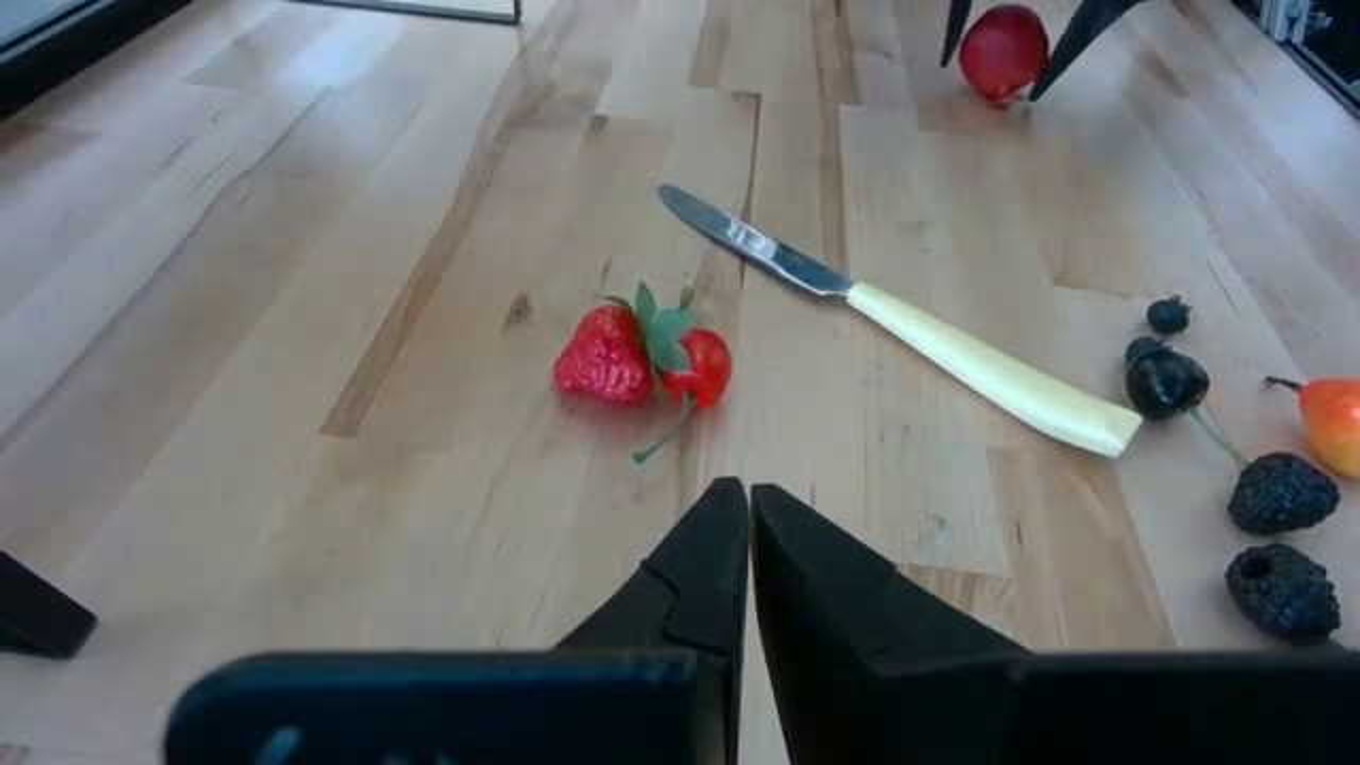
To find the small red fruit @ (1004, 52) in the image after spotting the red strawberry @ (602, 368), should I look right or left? right
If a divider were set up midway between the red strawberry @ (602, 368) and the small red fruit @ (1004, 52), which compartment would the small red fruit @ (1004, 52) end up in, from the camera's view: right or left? right
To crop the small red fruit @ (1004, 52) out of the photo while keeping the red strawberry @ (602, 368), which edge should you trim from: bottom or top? top
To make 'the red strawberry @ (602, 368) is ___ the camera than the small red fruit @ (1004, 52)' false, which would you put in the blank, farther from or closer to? farther from
